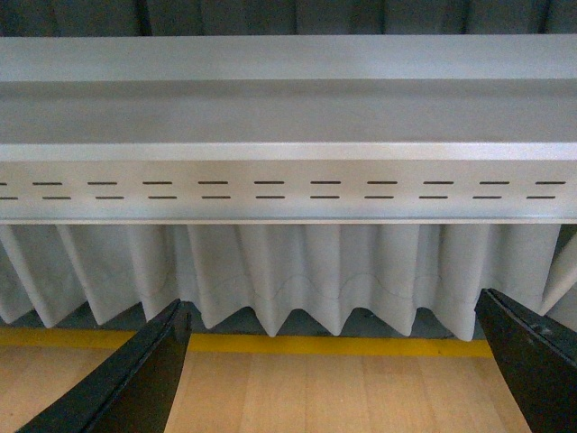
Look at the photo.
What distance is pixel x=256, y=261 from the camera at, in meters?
Roughly 0.717 meters from the viewpoint.
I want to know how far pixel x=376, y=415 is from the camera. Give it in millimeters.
I'd estimate 669 millimeters.
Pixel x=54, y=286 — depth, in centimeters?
79.7 centimeters or so.
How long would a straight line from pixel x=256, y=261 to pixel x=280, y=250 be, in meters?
Somewhere around 0.054 meters.
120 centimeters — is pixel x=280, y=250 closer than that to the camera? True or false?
true
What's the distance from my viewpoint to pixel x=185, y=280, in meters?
Around 0.801 meters.
